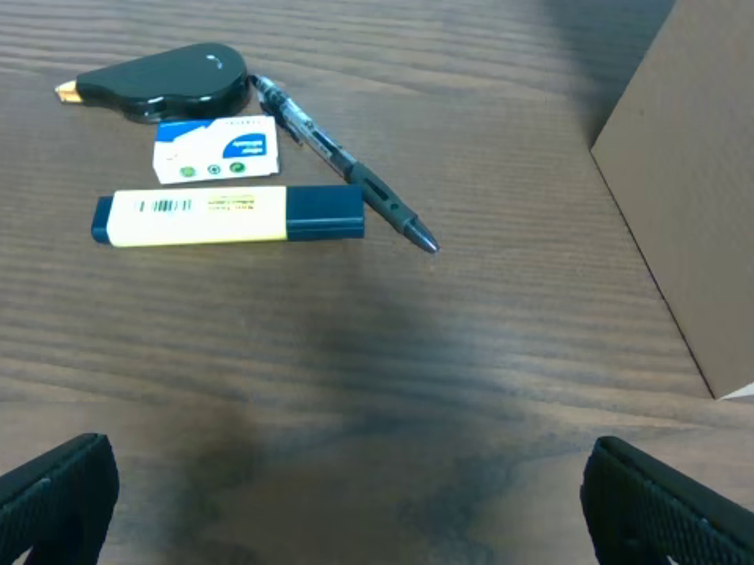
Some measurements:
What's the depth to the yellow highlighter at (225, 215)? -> Estimated at 215 mm.
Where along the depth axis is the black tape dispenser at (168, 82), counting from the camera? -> Close to 254 mm.
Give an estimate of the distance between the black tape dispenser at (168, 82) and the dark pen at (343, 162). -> I get 98 mm.
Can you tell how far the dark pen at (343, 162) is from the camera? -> It's roughly 242 mm from the lens.
